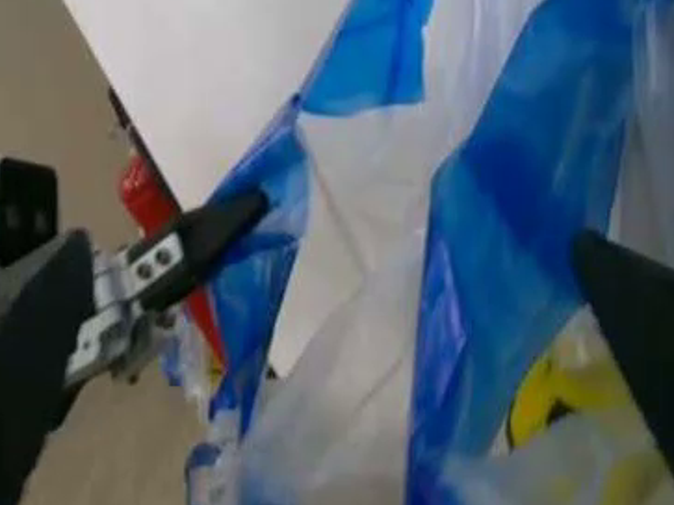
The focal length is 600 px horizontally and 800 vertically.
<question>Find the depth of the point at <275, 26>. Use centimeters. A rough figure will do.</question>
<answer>about 50 centimeters</answer>
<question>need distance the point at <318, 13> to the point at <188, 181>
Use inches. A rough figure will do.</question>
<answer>about 16 inches</answer>
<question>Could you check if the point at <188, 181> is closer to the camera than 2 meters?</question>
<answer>yes</answer>
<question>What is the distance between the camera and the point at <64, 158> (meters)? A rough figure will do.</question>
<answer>about 1.91 meters</answer>
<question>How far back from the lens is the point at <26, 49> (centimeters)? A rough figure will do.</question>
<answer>about 181 centimeters</answer>
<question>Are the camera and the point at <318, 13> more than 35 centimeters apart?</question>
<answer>yes</answer>
